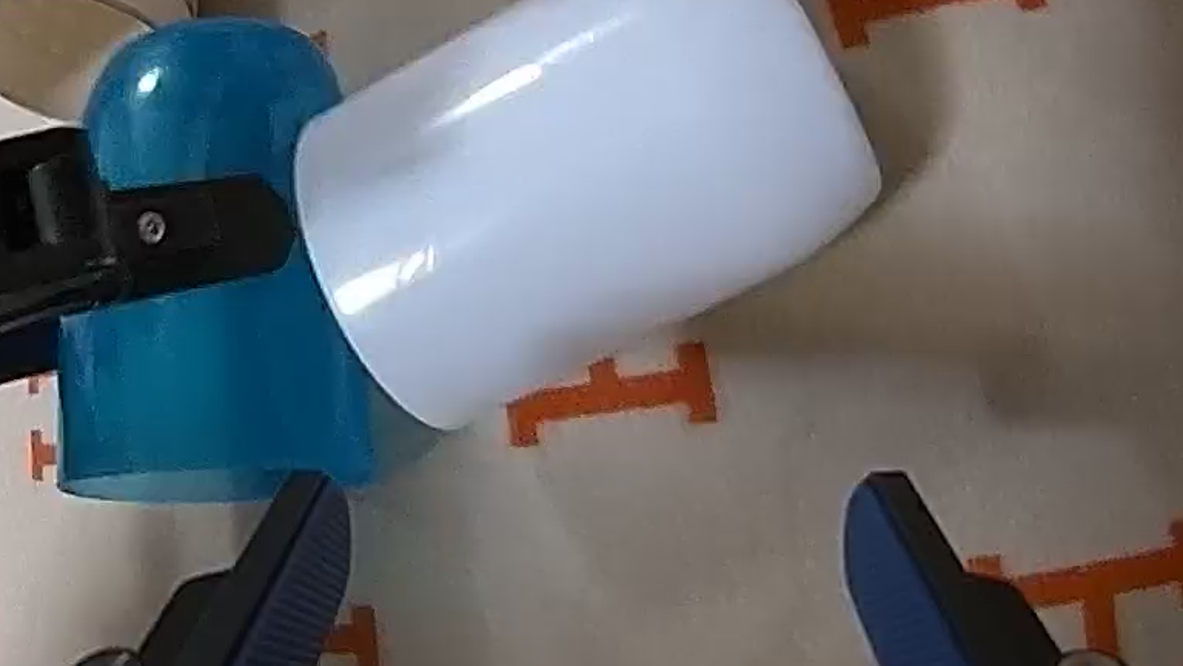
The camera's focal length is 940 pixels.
- How wide must the gripper open to fit around the white cup at (640, 142)? Answer in a sentence.
- I'd say 2.4 inches.
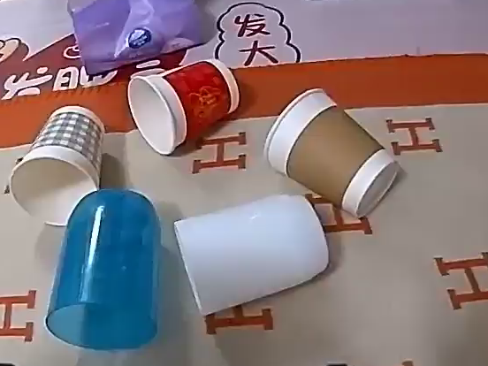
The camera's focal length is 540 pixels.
- How wide must the gripper open to fit around the blue cup at (105, 283)? Answer in a sentence.
- I'd say 2.6 inches.
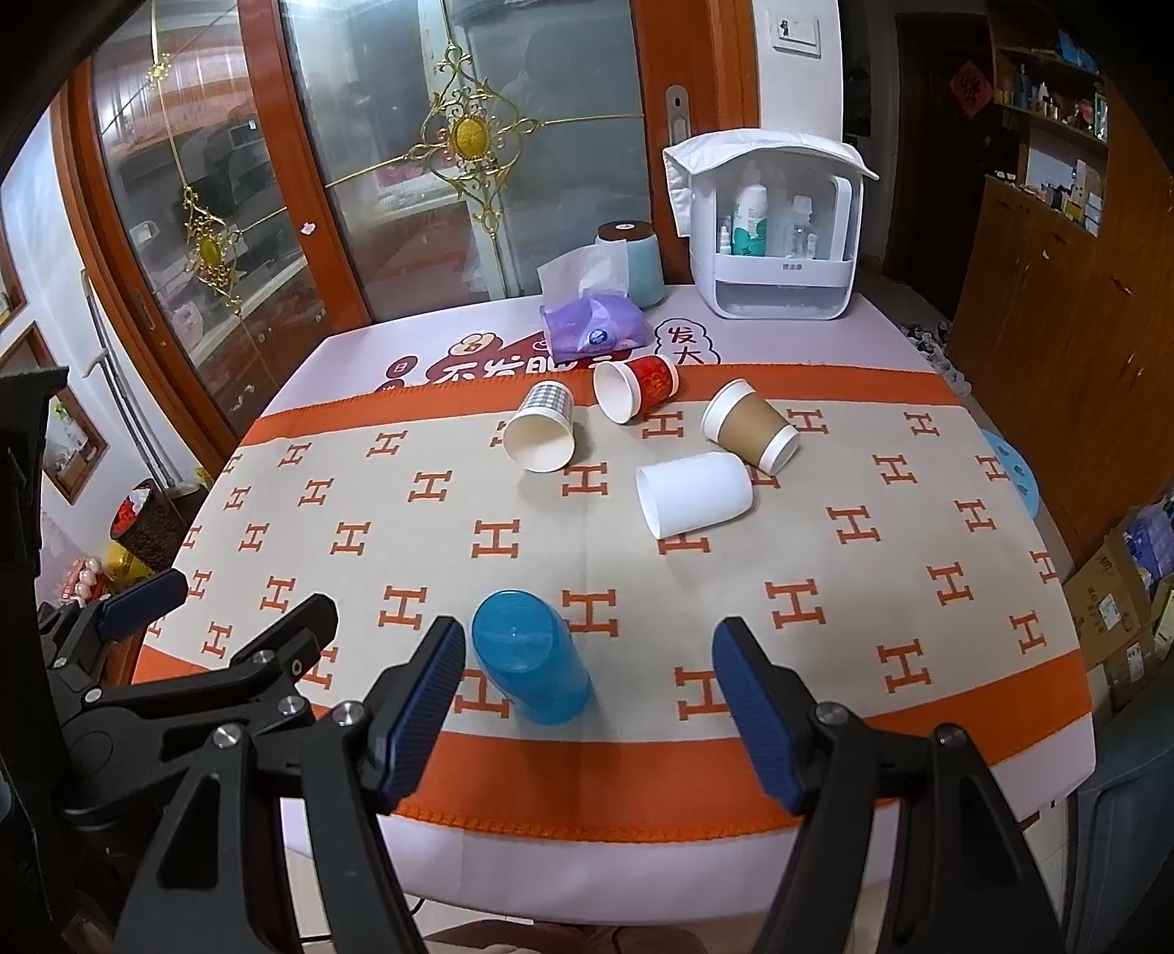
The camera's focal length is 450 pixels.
- How wide must the gripper open to fit around the red cup at (633, 385)? Answer in a sentence.
- I'd say 2.3 inches.
